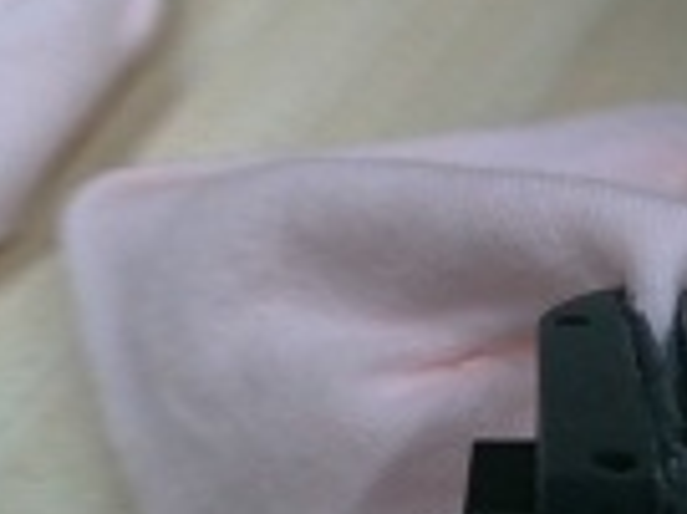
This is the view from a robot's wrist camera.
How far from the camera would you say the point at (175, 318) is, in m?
About 0.128 metres.

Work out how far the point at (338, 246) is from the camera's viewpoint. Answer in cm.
About 12.0 centimetres.

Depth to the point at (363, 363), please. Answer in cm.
About 11.9 centimetres.

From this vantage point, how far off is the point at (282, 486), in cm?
About 11.8 centimetres.

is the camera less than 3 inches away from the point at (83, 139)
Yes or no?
No.

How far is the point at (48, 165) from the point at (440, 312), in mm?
About 62 millimetres.

